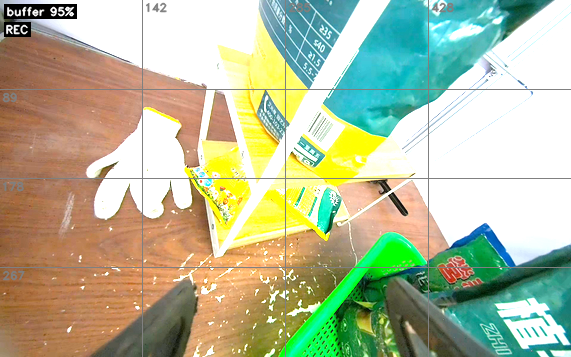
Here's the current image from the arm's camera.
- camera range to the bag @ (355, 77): 122 millimeters.
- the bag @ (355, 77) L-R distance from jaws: 41 millimeters right.
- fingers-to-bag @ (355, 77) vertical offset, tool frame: 83 millimeters up.
